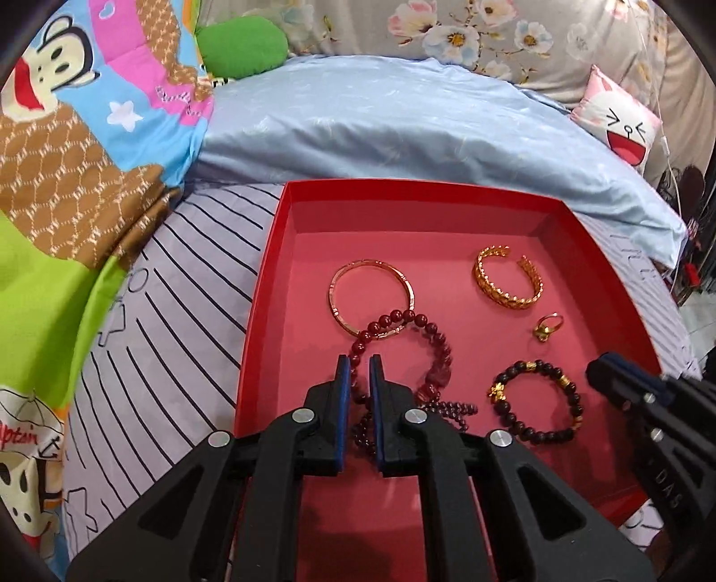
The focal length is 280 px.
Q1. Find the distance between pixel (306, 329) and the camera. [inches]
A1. 6.4 in

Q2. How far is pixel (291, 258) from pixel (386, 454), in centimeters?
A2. 15.6 cm

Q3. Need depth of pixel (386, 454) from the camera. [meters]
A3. 0.066 m

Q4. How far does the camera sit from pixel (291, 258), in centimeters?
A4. 19.4 cm

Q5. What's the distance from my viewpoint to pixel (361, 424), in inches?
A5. 4.9 in

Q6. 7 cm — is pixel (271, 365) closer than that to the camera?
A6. no

